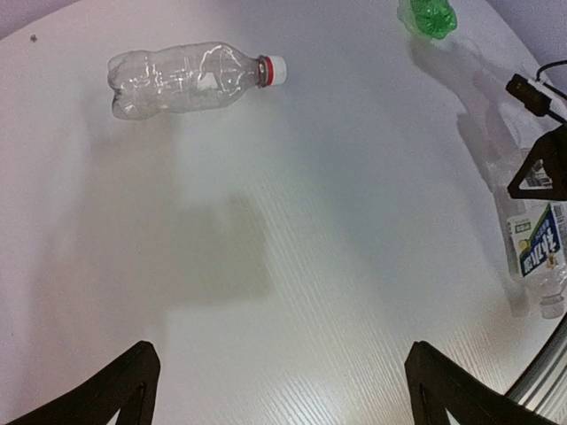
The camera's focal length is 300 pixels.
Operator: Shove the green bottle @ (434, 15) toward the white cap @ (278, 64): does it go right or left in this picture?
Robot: Left.
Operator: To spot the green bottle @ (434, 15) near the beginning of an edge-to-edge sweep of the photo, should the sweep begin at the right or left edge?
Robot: Right.
